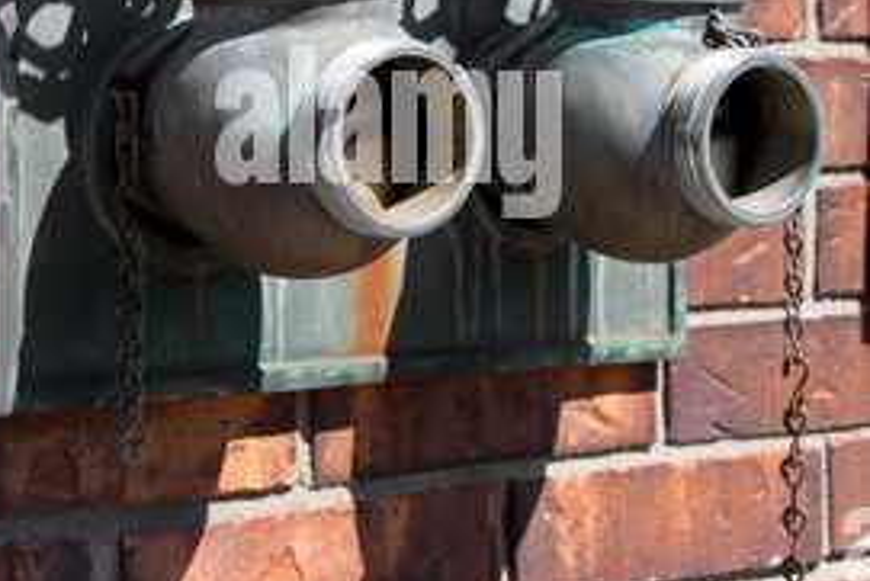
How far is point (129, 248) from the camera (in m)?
1.076
